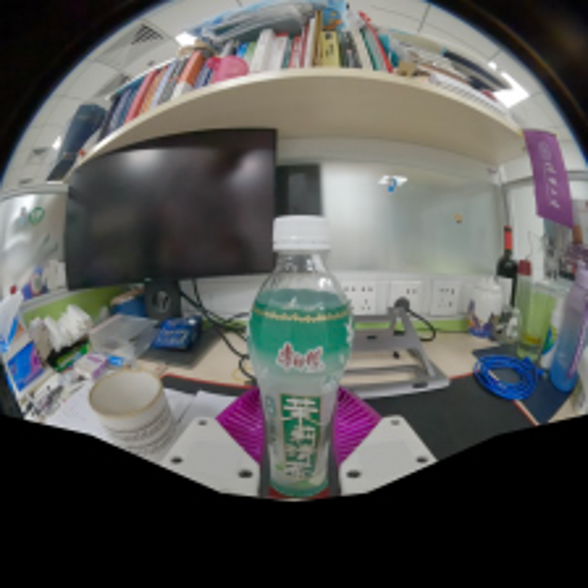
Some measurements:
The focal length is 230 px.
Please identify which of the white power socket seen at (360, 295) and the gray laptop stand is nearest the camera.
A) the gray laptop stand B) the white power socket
A
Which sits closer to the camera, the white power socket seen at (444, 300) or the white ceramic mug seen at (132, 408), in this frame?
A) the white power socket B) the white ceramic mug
B
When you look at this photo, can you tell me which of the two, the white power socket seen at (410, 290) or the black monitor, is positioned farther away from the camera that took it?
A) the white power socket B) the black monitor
A
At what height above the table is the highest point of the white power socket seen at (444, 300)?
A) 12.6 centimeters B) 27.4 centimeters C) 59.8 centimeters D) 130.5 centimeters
A
